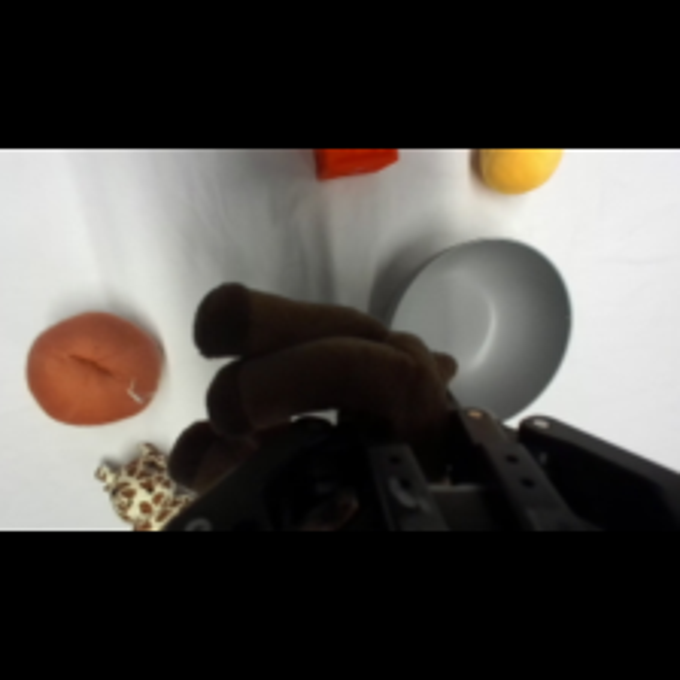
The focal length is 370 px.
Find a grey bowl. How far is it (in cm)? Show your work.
Pixel: (499, 308)
Opposite edges: (437, 255), (549, 383)
Size in pixels = √((549 - 437)² + (383 - 255)²) = 170 px
Physical size ≈ 16.8 cm
Distance from the camera = focal length × physical size / size in pixels = 370 × 16.8 / 170 = 36.6 cm
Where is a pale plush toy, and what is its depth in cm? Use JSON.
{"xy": [144, 493], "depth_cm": 34.6}
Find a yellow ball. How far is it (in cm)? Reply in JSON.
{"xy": [505, 171], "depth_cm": 30.7}
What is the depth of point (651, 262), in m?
0.410
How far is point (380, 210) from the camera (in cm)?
34.0
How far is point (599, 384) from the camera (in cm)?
44.5
